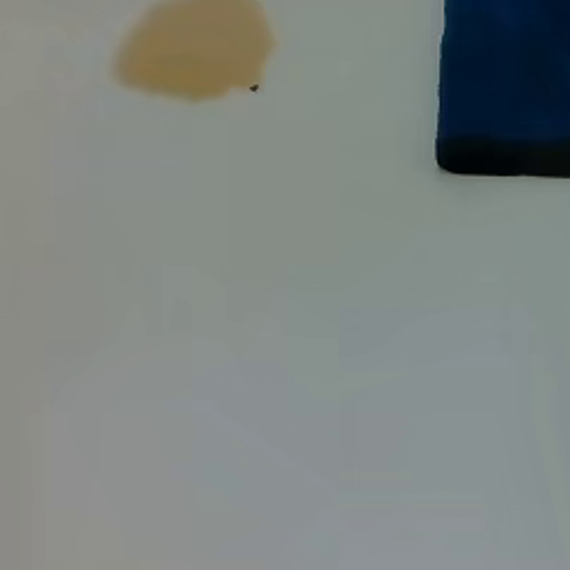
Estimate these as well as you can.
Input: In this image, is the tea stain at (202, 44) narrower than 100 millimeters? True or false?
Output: true
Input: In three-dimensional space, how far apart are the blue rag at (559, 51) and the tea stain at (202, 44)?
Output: About 157 millimeters.
